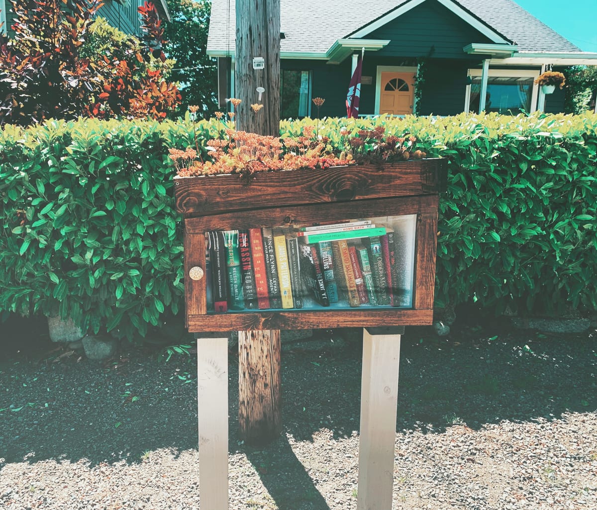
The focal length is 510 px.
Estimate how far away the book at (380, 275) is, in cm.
213.5
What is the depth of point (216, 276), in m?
2.070
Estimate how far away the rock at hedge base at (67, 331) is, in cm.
436.7
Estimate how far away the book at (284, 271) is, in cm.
209.2
